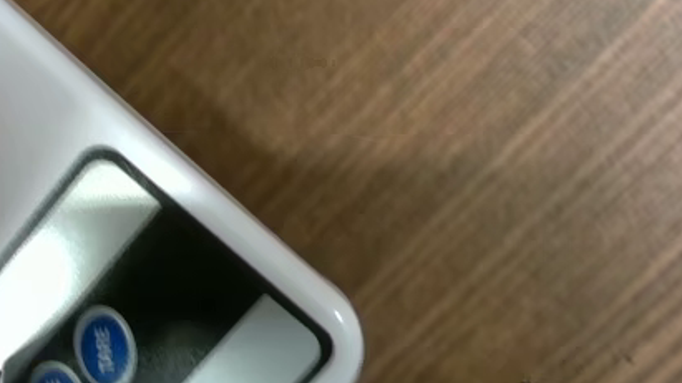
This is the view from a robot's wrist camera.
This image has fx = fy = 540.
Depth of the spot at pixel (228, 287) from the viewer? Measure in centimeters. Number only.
9
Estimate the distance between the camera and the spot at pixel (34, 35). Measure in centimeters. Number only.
9
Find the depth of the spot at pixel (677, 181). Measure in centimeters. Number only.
11
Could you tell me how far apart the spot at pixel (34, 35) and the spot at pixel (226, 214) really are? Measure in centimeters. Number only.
5
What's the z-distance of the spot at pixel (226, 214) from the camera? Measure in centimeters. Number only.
9
